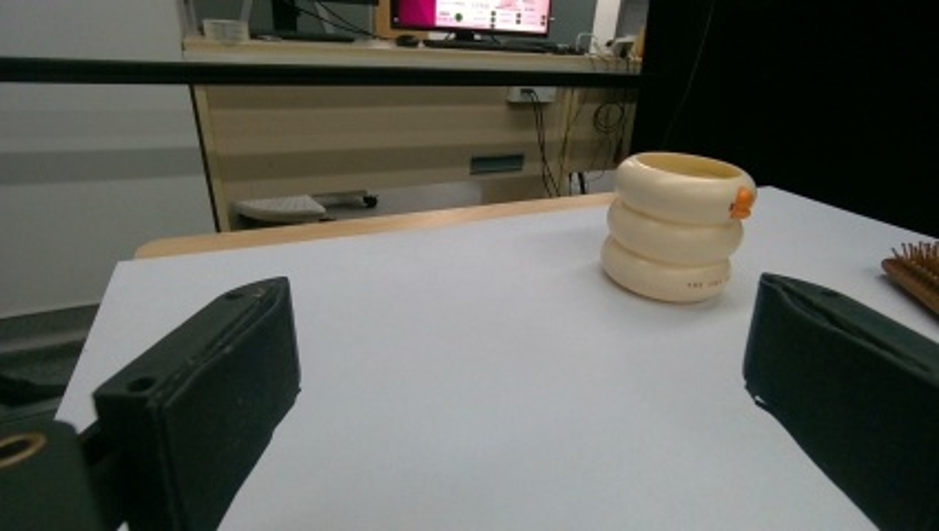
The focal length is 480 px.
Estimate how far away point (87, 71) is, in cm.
86.2
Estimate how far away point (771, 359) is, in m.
0.084
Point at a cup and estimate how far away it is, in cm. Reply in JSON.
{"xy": [678, 226], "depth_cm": 34.5}
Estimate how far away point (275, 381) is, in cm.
8.3
